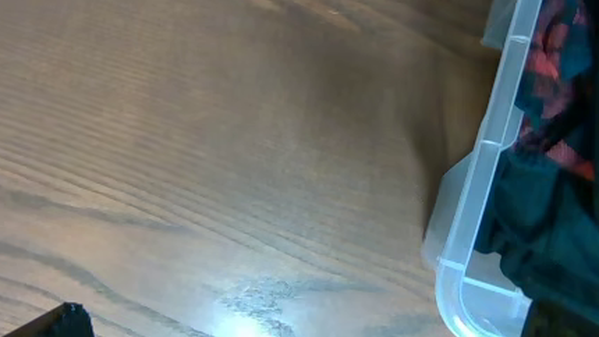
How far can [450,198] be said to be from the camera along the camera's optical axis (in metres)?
0.317

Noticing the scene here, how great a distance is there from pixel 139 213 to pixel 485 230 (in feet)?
0.805

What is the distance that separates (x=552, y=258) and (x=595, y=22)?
126mm

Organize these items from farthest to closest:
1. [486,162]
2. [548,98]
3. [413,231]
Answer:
[413,231] → [548,98] → [486,162]

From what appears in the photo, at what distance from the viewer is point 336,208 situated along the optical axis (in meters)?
0.334

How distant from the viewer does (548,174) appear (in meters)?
0.264

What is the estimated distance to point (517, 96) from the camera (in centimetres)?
22.6

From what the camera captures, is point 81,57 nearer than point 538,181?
No

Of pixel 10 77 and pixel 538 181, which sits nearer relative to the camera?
pixel 538 181

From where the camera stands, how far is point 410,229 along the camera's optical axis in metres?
0.330

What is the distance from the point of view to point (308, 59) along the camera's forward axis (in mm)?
343

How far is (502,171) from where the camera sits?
0.899ft

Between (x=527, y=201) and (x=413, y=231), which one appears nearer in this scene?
(x=527, y=201)

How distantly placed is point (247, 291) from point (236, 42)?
0.618ft

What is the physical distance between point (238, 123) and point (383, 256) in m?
0.146

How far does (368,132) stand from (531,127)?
12.0cm

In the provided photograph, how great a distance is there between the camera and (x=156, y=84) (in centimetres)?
34.8

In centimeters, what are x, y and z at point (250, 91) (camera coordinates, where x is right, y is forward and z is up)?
(-3.8, 34.4, 5.9)

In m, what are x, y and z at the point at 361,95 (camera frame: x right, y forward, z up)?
(0.046, 0.339, 0.055)

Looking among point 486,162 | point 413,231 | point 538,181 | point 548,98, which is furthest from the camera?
point 413,231

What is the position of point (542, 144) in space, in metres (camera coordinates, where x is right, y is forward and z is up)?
(0.134, 0.248, 0.013)

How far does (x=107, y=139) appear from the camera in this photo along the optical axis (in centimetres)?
34.7

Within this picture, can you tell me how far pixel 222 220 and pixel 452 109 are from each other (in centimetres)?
18.9
